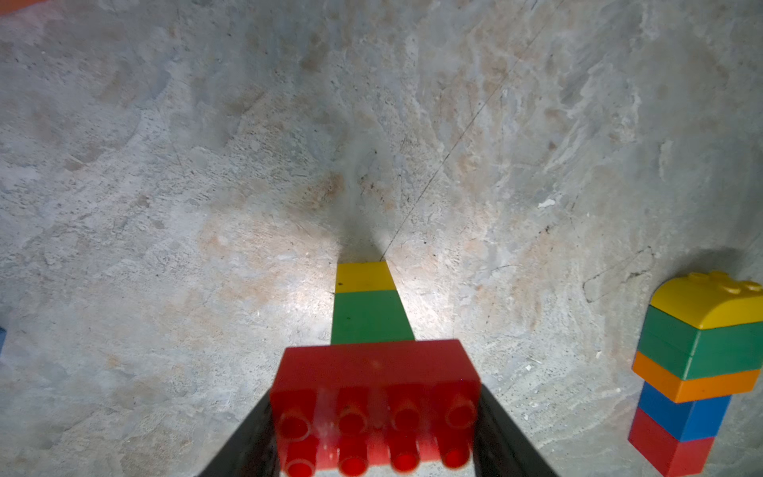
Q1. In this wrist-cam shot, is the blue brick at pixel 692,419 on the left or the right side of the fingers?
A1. right

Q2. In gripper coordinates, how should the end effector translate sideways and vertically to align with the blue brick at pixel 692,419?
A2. right by 236 mm, down by 112 mm

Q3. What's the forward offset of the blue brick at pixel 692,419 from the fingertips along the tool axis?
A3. ~60 mm

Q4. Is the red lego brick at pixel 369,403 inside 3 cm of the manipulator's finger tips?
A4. yes

